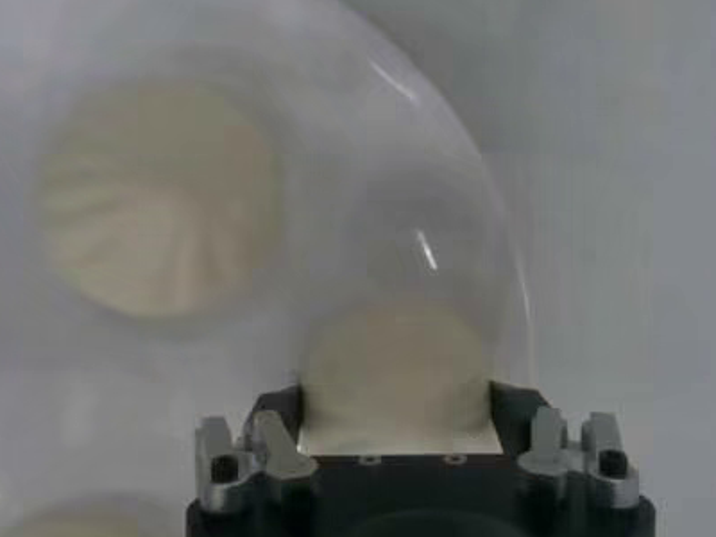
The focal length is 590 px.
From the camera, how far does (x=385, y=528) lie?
0.13 m

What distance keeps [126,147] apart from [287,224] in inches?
2.48

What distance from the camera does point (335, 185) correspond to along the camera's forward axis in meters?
0.23

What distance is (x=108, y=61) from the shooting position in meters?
0.20

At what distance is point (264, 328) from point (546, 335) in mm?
133

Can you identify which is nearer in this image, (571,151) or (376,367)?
(376,367)

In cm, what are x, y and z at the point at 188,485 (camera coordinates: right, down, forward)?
(-6.3, 8.1, 22.2)

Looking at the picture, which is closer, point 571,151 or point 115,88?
point 115,88

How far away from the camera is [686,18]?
295 millimetres

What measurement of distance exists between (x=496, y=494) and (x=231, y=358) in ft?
0.38

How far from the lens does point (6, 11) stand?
0.607 ft

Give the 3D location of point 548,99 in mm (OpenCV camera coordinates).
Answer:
(89, -78, 271)

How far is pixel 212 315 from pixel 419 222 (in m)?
0.09

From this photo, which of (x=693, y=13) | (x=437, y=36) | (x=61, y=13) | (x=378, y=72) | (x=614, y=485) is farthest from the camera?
(x=693, y=13)

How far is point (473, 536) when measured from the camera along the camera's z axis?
0.430ft

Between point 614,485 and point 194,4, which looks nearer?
point 614,485

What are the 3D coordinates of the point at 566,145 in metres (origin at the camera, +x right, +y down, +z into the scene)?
(0.098, -0.058, 0.275)

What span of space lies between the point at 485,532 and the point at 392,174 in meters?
0.14

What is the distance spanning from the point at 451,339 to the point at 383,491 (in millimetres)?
86

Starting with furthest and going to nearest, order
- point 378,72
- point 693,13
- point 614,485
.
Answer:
point 693,13
point 378,72
point 614,485

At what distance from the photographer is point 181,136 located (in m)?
0.21

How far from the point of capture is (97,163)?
0.670ft

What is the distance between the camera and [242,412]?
0.23 m
